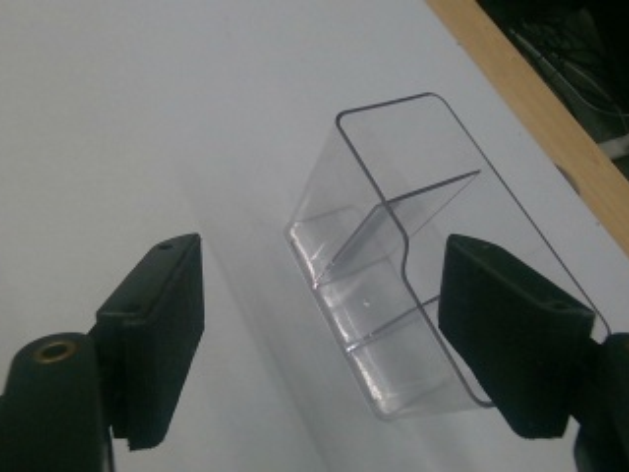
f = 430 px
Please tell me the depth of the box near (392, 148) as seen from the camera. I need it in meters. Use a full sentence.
From where the picture was taken, the box near (392, 148) is about 0.214 metres away.
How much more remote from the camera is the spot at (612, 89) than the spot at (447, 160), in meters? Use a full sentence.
The distance from the camera to the spot at (612, 89) exceeds that to the spot at (447, 160) by 1.604 metres.
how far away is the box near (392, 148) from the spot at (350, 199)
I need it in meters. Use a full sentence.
As the crow flies, the spot at (350, 199) to the box near (392, 148) is 0.041 metres.
